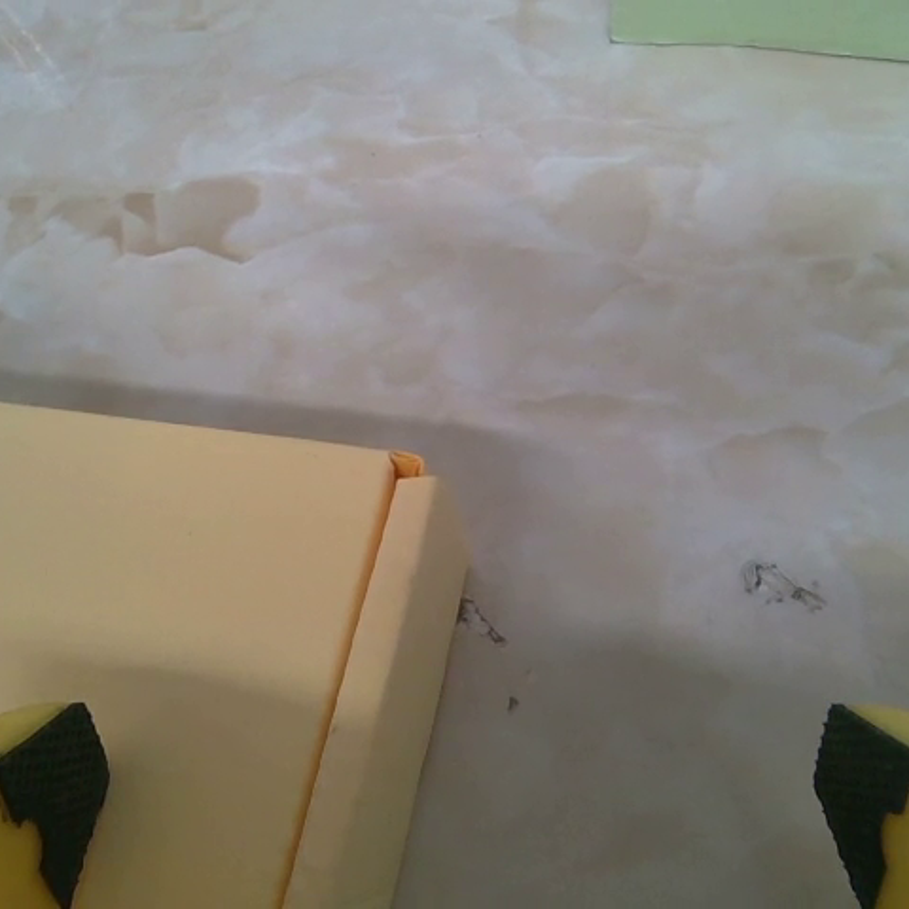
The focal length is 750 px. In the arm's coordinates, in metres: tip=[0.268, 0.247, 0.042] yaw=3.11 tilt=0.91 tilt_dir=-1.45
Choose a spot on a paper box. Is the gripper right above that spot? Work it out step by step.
Paper box: pixel (101, 570)
Where the gripper would land: (502, 762)
Error right in the picture: about -0.051 m
Error up in the picture: about 0.023 m
Picture right, in the arm's axes = (cos(yaw), sin(yaw)) = (cos(3.11), sin(3.11)) = (-1.000, 0.032)
Picture up, in the arm's axes = (-sin(yaw), cos(yaw)) = (-0.032, -1.000)
Move = error right * picture right + error up * picture up = -0.051 * (-1.000, 0.032) + 0.023 * (-0.032, -1.000) = (0.050, -0.025) m
Target = tip + move = (0.268, 0.247) + (0.050, -0.025) = (0.318, 0.222) m
Length of the move = sqrt(0.050^2 + (-0.025)^2) = 0.056 m
Lined up (within 0.02 m)? 0.056 >= 0.02, so no
